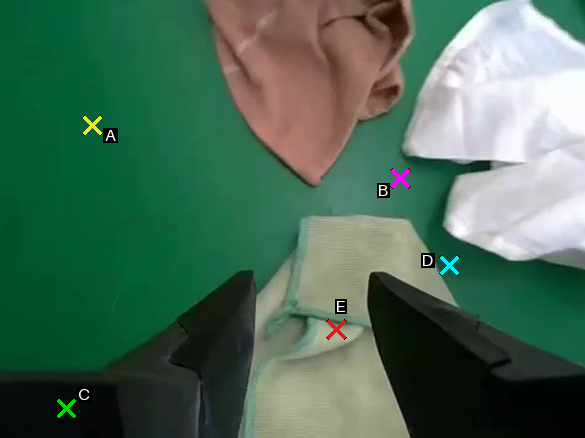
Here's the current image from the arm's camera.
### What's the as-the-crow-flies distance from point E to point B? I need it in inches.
6.2 inches

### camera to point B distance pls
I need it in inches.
14.1 inches

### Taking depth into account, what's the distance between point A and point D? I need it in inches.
13.7 inches

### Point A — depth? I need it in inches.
14.4 inches

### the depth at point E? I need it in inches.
10.6 inches

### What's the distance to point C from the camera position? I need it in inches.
1.3 inches

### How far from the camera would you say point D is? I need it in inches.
13.1 inches

